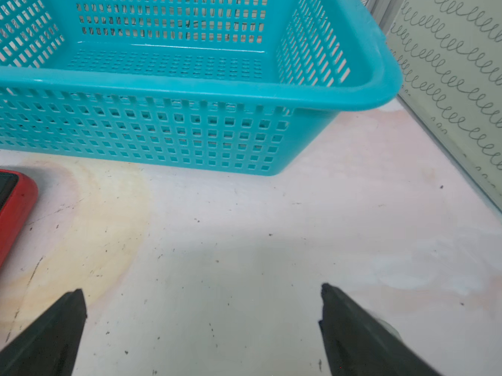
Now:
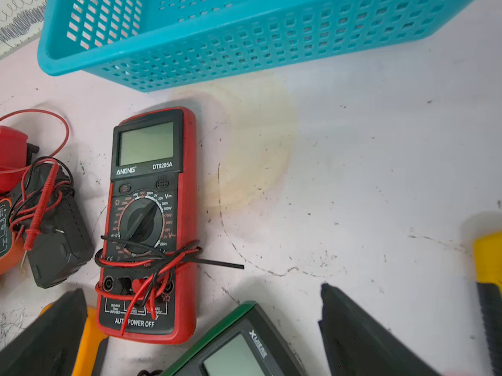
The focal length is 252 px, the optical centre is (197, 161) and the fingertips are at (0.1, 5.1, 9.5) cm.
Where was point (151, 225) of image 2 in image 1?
out of view
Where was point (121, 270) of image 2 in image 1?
out of view
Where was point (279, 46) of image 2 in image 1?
[156, 141]
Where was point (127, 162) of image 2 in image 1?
out of view
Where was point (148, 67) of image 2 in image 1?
[2, 114]
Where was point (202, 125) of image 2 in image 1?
[44, 203]
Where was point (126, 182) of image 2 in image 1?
out of view
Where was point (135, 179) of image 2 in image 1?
out of view
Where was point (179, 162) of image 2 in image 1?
out of view
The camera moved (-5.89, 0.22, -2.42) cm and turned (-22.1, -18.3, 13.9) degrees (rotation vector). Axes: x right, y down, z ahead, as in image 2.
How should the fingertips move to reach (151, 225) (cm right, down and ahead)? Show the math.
In image 1: out of view, so can't triangulate
Depth by eye ≈ 21.8 cm
Right of the camera ≈ -4.0 cm
Down from the camera ≈ 5.2 cm
Offset = (right, down, depth) − fingertips = (-4.0, 5.2, 21.8) − (0.1, 5.1, 9.5) = (-4.1, 0.1, 12.3) cm
If I closed now, would that point be between the fingertips? no
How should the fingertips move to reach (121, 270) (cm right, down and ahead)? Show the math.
In image 1: out of view, so can't triangulate
Depth by eye ≈ 21.6 cm
Right of the camera ≈ -6.5 cm
Down from the camera ≈ 8.8 cm
Offset = (right, down, depth) − fingertips = (-6.5, 8.8, 21.6) − (0.1, 5.1, 9.5) = (-6.6, 3.7, 12.1) cm
If I closed now, would that point be between the fingertips? no
